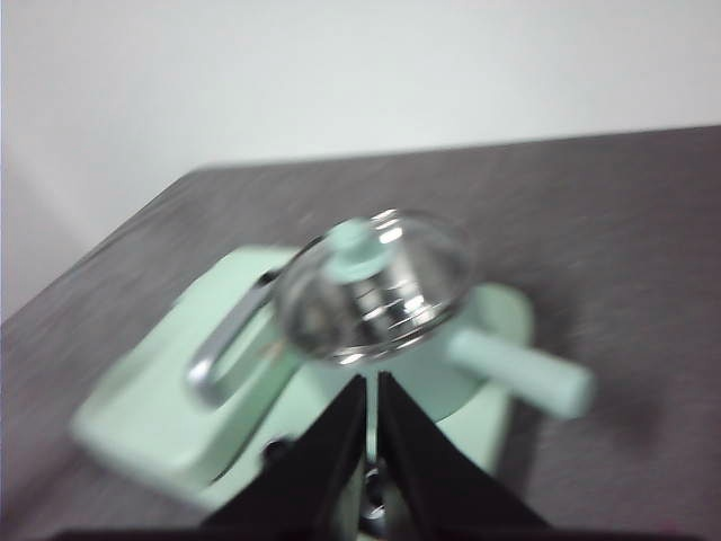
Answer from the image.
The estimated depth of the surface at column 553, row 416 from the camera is 40.1 centimeters.
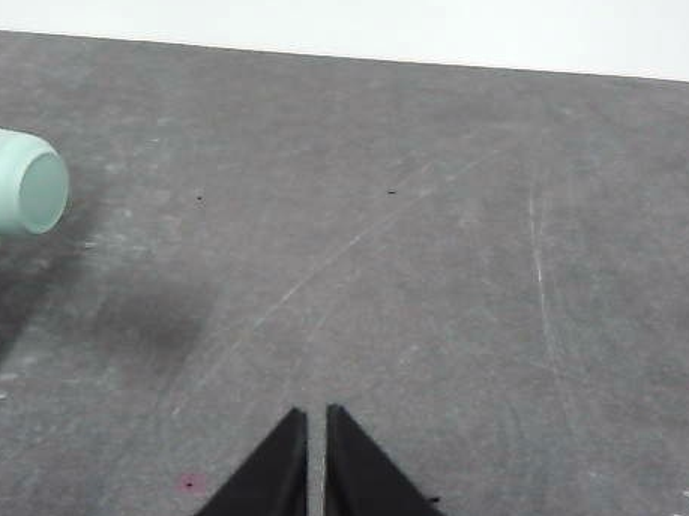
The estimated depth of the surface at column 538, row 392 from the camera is 30.4 centimeters.
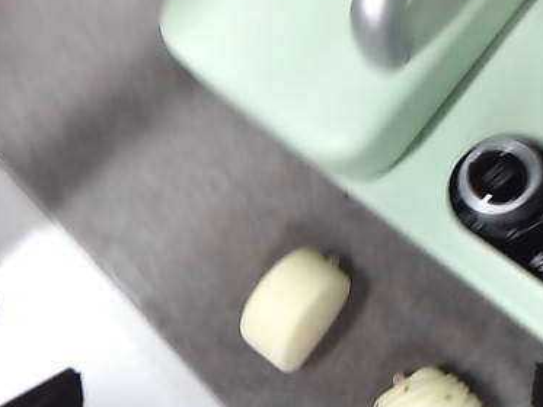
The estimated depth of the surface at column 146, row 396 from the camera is 40.8 centimeters.
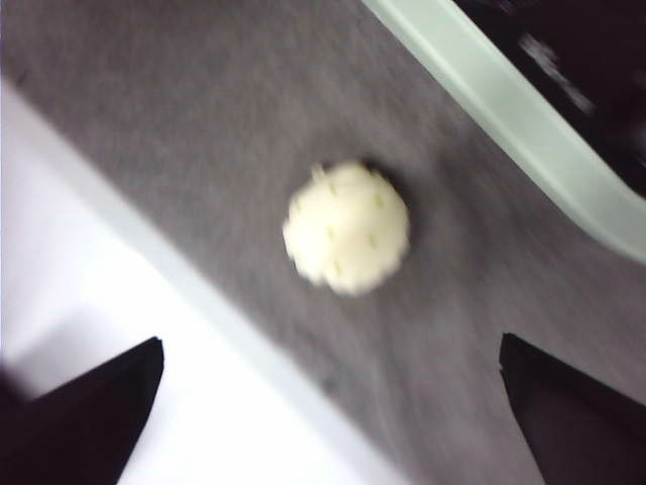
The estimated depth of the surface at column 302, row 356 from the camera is 23.9 centimeters.
